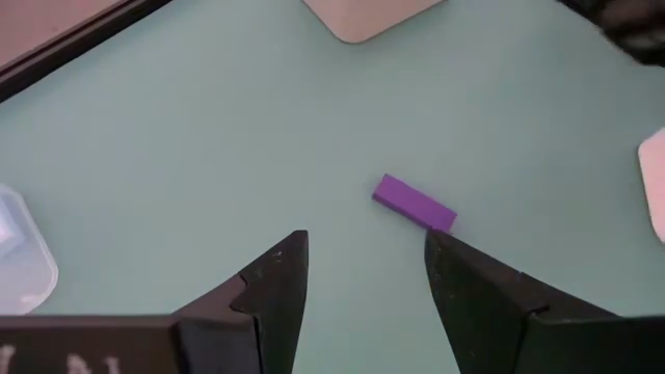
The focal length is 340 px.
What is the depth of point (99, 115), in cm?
34.2
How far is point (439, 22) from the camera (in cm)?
41.1
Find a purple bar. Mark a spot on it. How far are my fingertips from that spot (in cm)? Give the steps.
Where the fingertips would meet: pixel (366, 249), depth ≈ 11.0 cm
Purple bar: pixel (414, 203), depth ≈ 30.9 cm
Ahead = object depth − fingertip depth = 30.9 − 11.0 = 19.9 cm
Right of the fingertips ≈ 6.2 cm
Down from the fingertips ≈ -0.7 cm
Distance = √(ahead² + right² + down²) = √(19.9² + 6.2² + (-0.7)²) = 20.9 cm
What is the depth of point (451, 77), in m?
0.38
